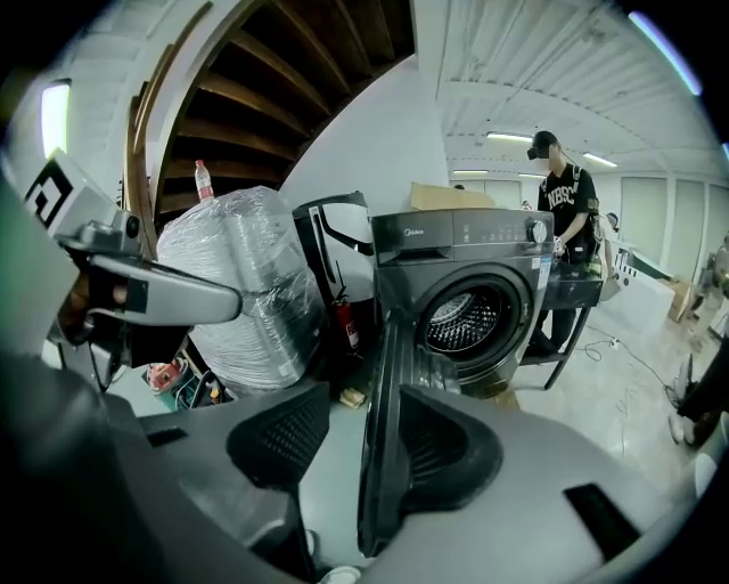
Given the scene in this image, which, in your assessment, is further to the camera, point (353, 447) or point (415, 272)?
point (353, 447)

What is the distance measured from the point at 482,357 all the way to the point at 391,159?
1673 mm

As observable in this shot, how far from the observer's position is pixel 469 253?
397 mm

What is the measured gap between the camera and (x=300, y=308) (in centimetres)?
76.9

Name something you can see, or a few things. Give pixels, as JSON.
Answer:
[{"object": "perforated steel drum", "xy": [465, 319]}]

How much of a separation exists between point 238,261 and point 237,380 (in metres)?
0.569

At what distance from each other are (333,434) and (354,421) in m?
0.121

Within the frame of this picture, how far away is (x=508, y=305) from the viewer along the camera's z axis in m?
0.482

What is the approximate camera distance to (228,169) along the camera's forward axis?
929 mm

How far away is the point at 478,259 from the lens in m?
0.399

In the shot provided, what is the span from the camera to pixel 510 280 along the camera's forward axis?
0.419 m

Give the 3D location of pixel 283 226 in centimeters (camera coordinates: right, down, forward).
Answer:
(-36.6, -31.3, 69.6)

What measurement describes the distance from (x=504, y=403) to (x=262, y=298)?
1.188 metres

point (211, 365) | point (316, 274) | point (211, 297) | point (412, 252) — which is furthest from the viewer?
point (316, 274)

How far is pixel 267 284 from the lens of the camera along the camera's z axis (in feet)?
2.030

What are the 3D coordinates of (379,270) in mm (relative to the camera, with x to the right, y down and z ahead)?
(40, -67, 450)

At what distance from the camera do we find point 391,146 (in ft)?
4.134

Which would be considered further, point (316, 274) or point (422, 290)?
point (316, 274)
